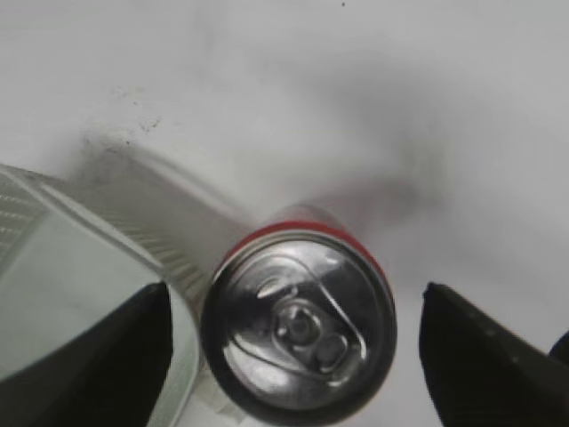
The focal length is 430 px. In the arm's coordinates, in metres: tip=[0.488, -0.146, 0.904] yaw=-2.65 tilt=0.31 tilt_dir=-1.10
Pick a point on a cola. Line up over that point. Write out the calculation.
Cola: pixel (298, 338)
Spot straight below the gripper: (295, 319)
Offset right in the picture ≈ 0.001 m
Offset up in the picture ≈ 0.000 m
Picture right, in the arm's axes = (cos(yaw), sin(yaw)) = (cos(-2.65), sin(-2.65)) = (-0.882, -0.472)
Picture up, in the arm's axes = (-sin(yaw), cos(yaw)) = (0.472, -0.882)
Move = offset right · picture right + offset up · picture up = 0.001 · (-0.882, -0.472) + 0.000 · (0.472, -0.882) = (-0.001, 0.000) m
New position = tip + move = (0.488, -0.146) + (-0.001, 0.000) = (0.487, -0.146) m
Distance to move = √((-0.001)² + 0.000²) = 0.001 m
Lined up before moving (within 0.02 m)? 0.001 < 0.02, so yes
